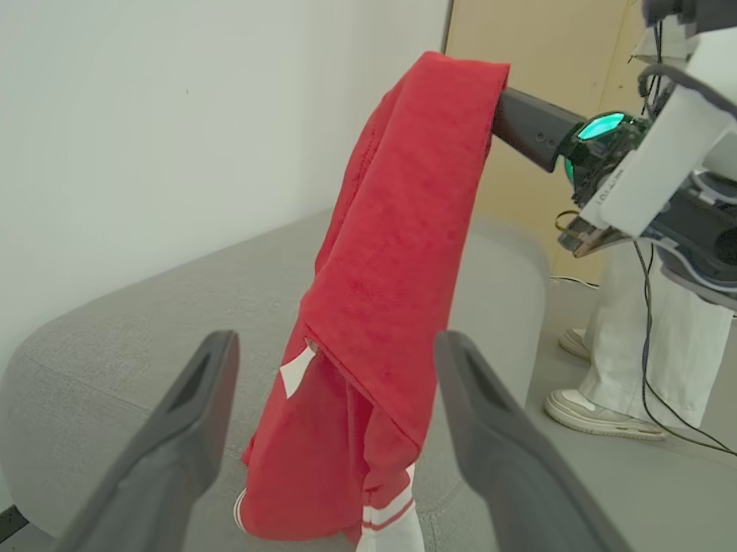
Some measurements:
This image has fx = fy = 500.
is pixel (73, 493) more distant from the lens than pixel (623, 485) no
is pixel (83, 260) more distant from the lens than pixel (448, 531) yes
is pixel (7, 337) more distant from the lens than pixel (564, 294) no
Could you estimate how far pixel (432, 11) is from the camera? 1.604 metres
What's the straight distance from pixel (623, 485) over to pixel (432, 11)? 1.450 metres
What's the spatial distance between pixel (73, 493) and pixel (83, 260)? 0.318 metres
